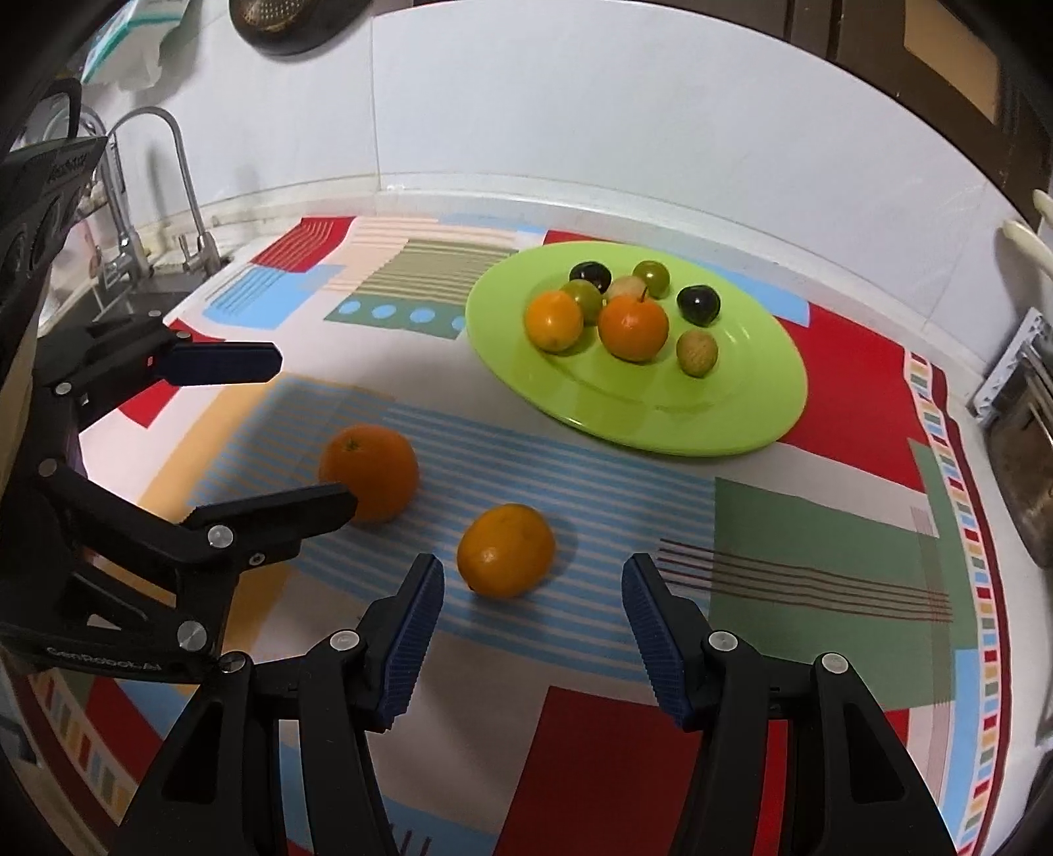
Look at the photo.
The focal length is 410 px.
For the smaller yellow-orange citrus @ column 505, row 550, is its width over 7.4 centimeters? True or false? false
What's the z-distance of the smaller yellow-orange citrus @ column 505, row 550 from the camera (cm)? about 12.8 centimeters
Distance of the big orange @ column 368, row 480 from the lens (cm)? about 13.7 centimeters
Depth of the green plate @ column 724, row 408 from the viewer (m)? about 0.196 meters
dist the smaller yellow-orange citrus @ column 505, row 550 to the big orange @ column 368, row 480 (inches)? about 2.2 inches
